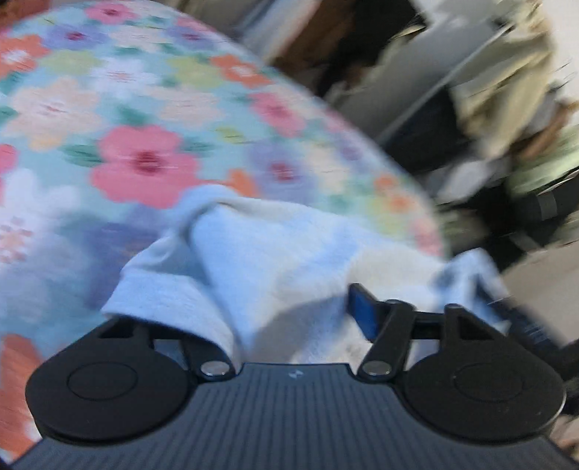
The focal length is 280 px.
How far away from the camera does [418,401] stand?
0.160 feet

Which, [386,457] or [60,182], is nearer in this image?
[386,457]

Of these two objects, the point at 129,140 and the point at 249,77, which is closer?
the point at 129,140

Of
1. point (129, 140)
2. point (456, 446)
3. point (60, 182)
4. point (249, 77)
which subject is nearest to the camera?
point (456, 446)

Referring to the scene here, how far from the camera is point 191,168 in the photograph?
352 mm

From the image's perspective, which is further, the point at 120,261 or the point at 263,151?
the point at 263,151

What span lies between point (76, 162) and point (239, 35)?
1000 millimetres

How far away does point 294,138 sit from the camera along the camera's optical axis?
1.974ft

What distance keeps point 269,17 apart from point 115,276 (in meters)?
1.108

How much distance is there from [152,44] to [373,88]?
0.919 m

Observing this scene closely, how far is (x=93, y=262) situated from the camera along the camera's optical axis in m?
0.208

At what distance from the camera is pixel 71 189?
0.222 metres

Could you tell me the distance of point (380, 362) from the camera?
6.5cm

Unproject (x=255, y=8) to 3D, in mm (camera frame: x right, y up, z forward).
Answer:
(-137, 901, 814)

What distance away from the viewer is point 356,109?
1143 millimetres

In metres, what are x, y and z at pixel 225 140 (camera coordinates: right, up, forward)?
(-0.108, 0.158, 0.434)

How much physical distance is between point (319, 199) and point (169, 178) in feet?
0.939

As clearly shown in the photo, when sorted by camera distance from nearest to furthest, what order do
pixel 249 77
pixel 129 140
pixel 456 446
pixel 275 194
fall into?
1. pixel 456 446
2. pixel 129 140
3. pixel 275 194
4. pixel 249 77

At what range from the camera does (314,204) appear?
1.626 feet

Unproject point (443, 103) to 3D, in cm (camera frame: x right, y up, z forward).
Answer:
(70.0, 60.7, 101.5)

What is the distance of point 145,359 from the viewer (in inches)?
2.39

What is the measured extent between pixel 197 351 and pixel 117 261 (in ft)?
0.681

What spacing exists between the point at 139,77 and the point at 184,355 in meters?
0.504
